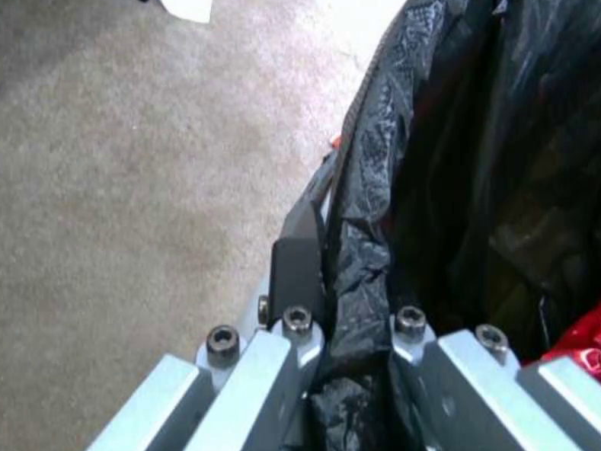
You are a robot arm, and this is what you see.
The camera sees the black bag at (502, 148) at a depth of 18.7 cm.
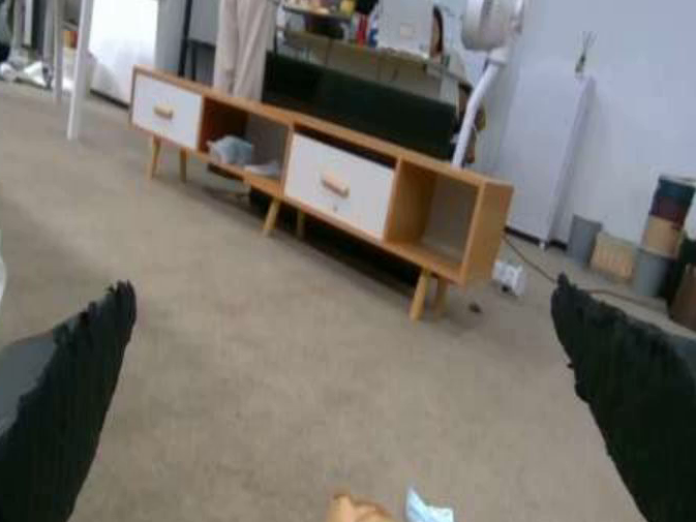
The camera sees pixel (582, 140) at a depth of 433.4 cm.
